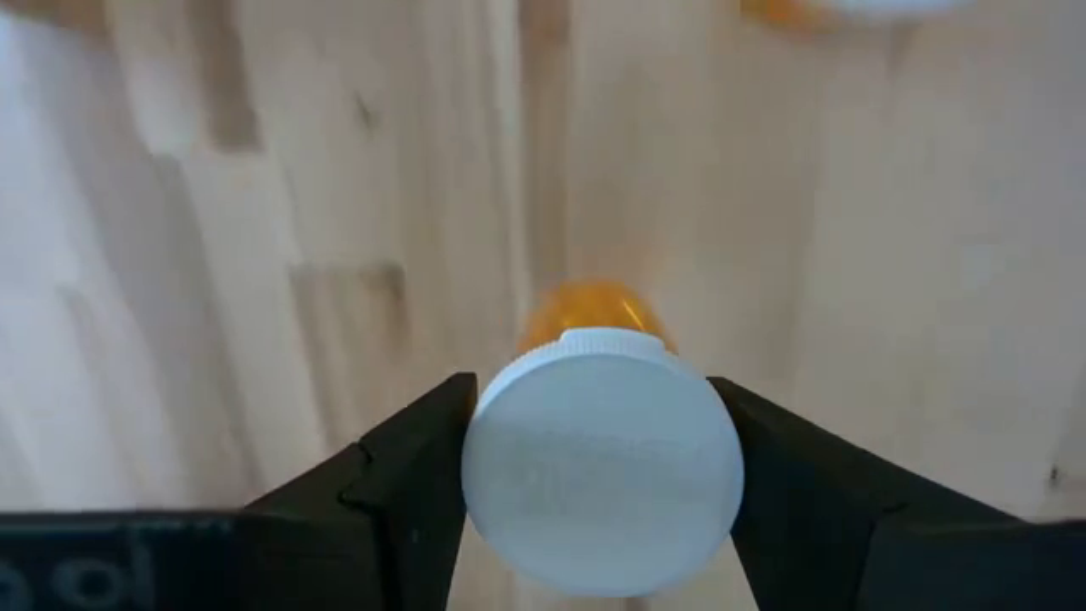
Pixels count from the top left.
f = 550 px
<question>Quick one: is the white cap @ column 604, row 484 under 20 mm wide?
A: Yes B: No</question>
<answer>B: No</answer>
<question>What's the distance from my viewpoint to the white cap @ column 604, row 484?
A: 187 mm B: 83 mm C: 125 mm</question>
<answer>B: 83 mm</answer>
